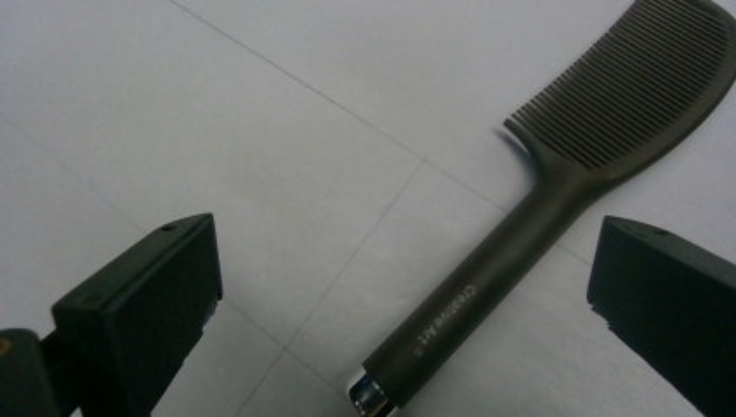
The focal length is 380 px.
> Which is nearer to the camera, would you say: the spot at (644, 271) or the spot at (344, 212)?
The spot at (644, 271)
> Looking at this photo, what's the depth of the spot at (316, 174)?
Roughly 6.2 in
> Could you estimate how far the spot at (139, 183) is from the camera?
Roughly 6.4 in
> How far is the spot at (585, 79) from me, looking through this camera?
Roughly 6.0 in
> Give me the range from the camera to the spot at (610, 209).
Roughly 5.8 in
> What's the depth to the spot at (387, 233)?
Roughly 5.9 in
> If you stretched a string from the spot at (139, 183) straight to the spot at (585, 79), how long would it be?
Roughly 7.6 in
